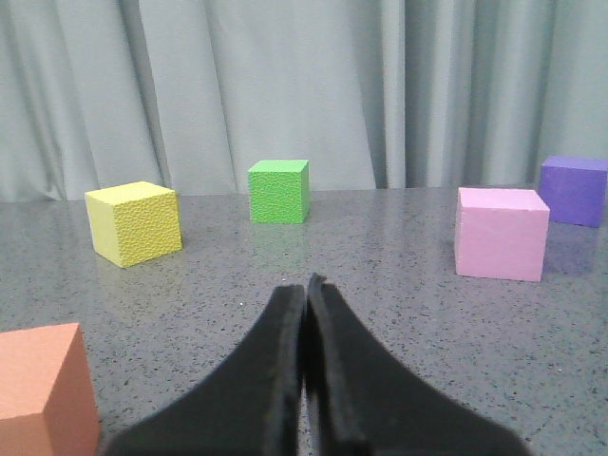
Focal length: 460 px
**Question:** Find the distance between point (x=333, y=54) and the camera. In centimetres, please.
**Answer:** 61.3 centimetres

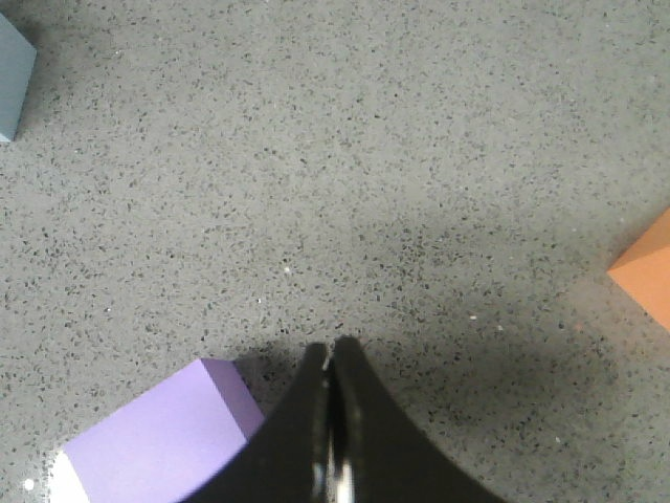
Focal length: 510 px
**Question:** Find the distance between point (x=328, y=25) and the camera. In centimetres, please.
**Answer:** 31.2 centimetres

